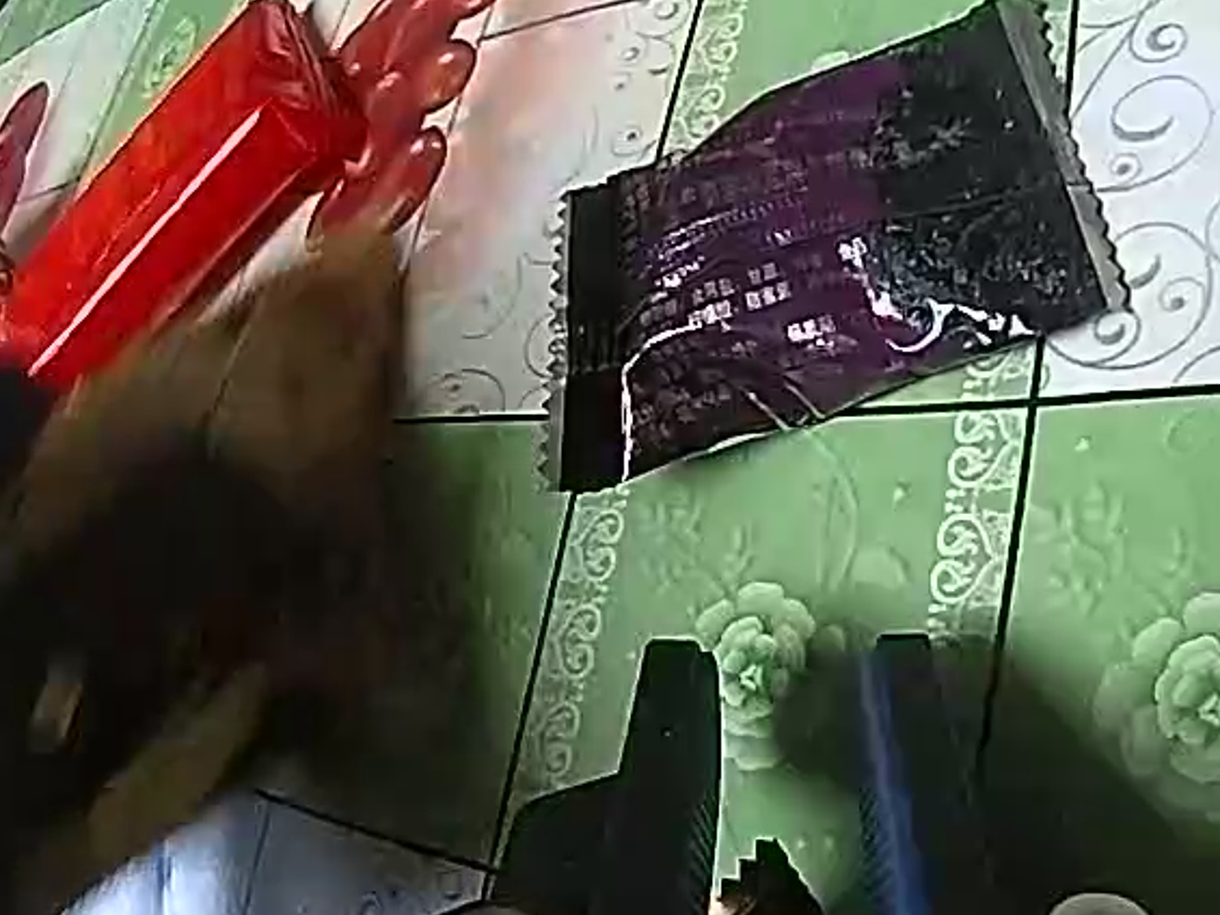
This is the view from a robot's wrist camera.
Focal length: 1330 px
**Question:** Does the purple-black packet have to move left or right to be centred horizontally in the picture?
A) right
B) left
**Answer:** B) left

**Question:** hey, quick one: if someone slid the red box seen at (253, 126) over to the purple-black packet, would it be getting closer to the camera or farther from it?
A) farther
B) closer
**Answer:** B) closer

**Question:** Horizontally in the photo, is the path from the red box seen at (253, 126) to the purple-black packet to the right or to the left?
A) right
B) left
**Answer:** A) right

